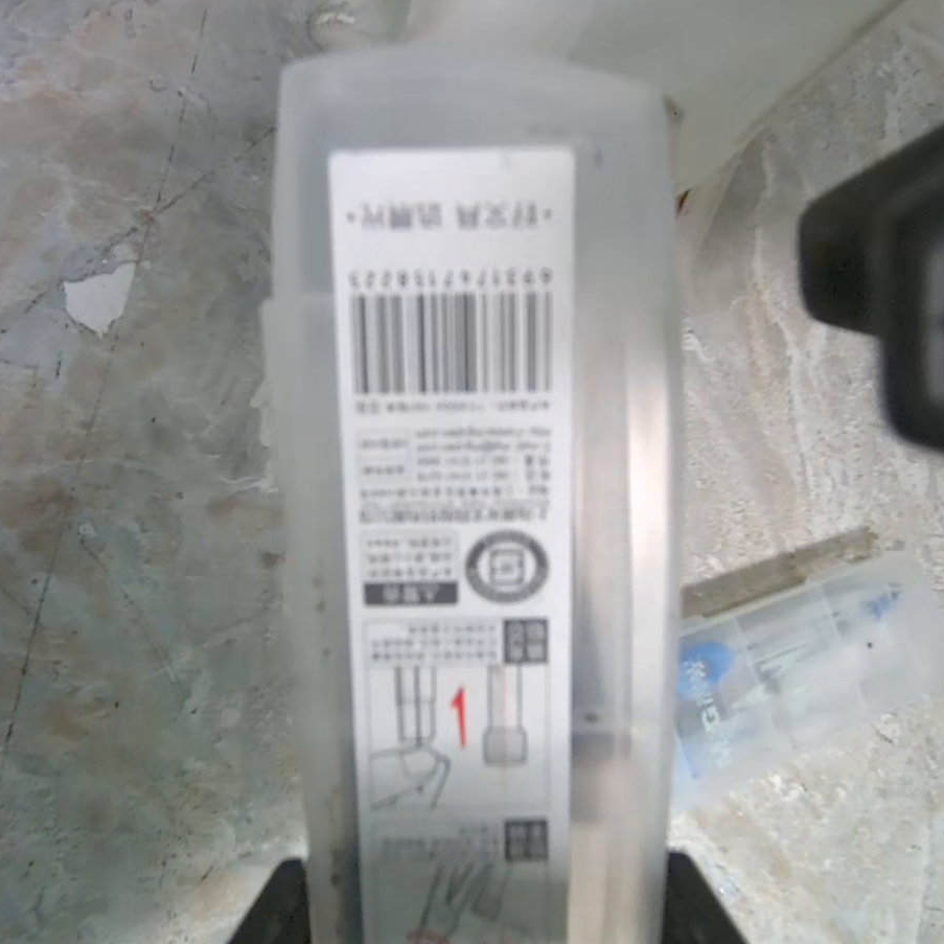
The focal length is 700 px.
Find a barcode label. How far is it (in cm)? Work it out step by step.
Position in the image: (429, 343)
Edges: (350, 345), (551, 340)
Size in the image = √((551 − 350)² + (345 − 340)²) = 201 px
Actual size ≈ 2.1 cm
Distance = focal length × actual size / size in the image = 700 × 2.1 / 201 = 7.3 cm
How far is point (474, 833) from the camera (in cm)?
8.3
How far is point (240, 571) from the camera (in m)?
0.18
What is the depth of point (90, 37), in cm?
20.5
